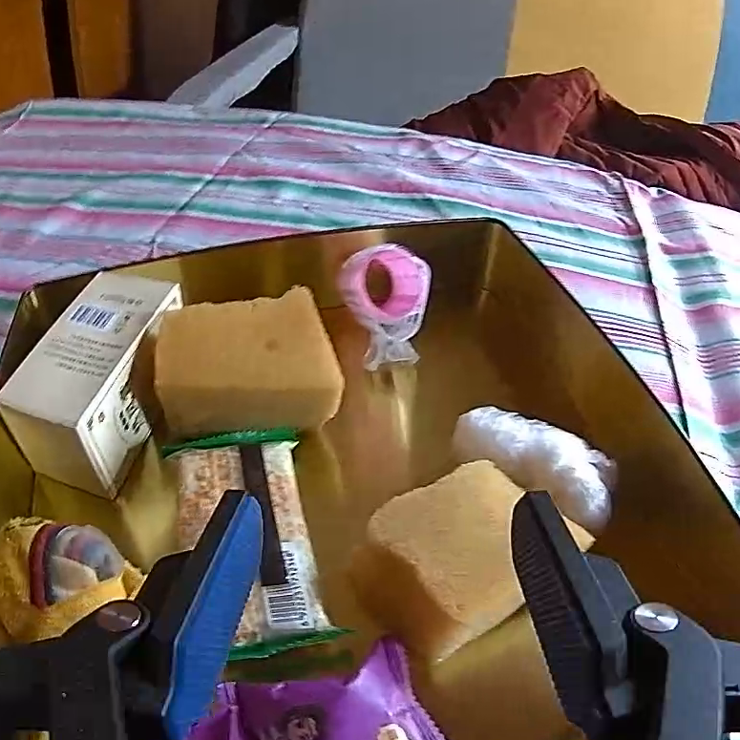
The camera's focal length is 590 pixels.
Query: The snack bar stays put while the dark red cloth at 638,138 is moved to it. Is that move closer to the camera or farther from the camera?
Result: Closer.
Query: in the image, relative to the gold tray at 638,387, is the snack bar left or right?
Result: Left.
Query: Toward the white box at 84,377, how far does the pink tape roll at 385,282 need to go in each camera direction: left/right, up/down, forward/back? Answer in centimetres.
Result: Left 12.8 cm, down 4.4 cm, back 5.1 cm.
Query: Relative to the white plastic wad at 533,449, how far left/right, up/down and forward/back is the yellow toy at 55,578, using the camera's directions? Answer in centimetres.
Result: Left 16.7 cm, down 3.4 cm, back 7.2 cm.
Query: Looking at the picture, would you say the yellow toy is left or right of the dark red cloth at 638,138?
Result: Left.
Query: Judging by the image, which way, down or up, should the snack bar go to reach the white box at 84,377?
Result: Up.
